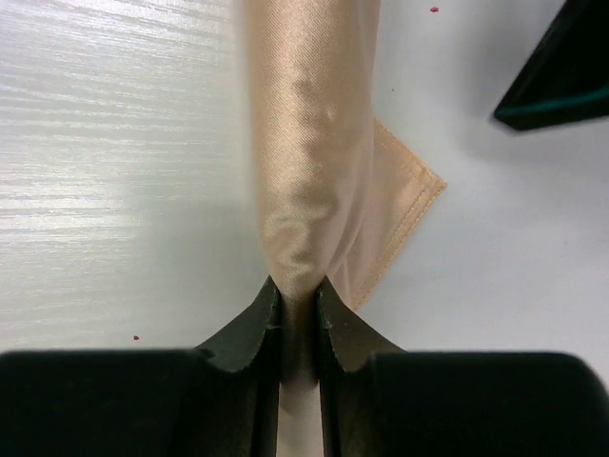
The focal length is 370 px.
1. Tell me the distance from the viewpoint to pixel <357, 259>. Reply in plain English.
The scene depth at pixel <357, 259> is 16.5 cm.
2. What's the distance from my viewpoint to pixel <123, 90>? Reply in plain English.
Along the camera's viewing axis, pixel <123, 90> is 12.4 cm out.
3. Could you figure out which of pixel <32, 342> and pixel <265, 323> is farther away? Reply in plain English.
Ranking pixel <32, 342> and pixel <265, 323> by depth, the farther comes out as pixel <32, 342>.
4. How far apart are pixel <40, 274> and pixel <265, 323> in real space, point to point? Reply in plain English.
Pixel <265, 323> lies at a distance from pixel <40, 274> of about 9.0 cm.
5. By what amount is pixel <371, 314> deeper than pixel <323, 180>? Reply in plain English.
From the camera, pixel <371, 314> is more distant than pixel <323, 180> by 5.1 cm.
6. Guess how far pixel <40, 274> is from the lens. Reply in plain English.
In camera coordinates, pixel <40, 274> has a depth of 13.0 cm.
7. Pixel <323, 180> is how far from pixel <371, 314>? Reply in plain English.
The distance from pixel <371, 314> to pixel <323, 180> is 8.2 cm.
